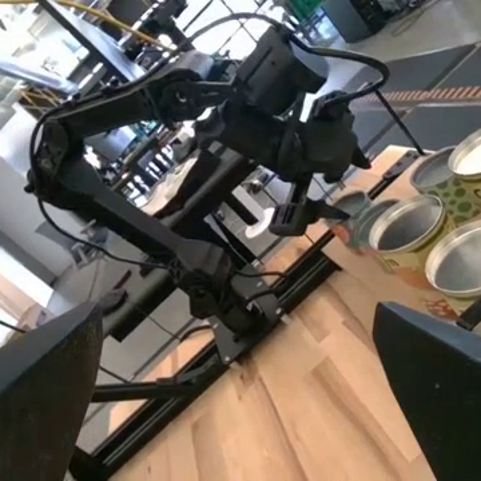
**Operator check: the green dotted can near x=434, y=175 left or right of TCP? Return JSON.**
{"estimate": "right"}

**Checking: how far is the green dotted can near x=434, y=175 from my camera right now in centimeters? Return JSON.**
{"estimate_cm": 46.3}

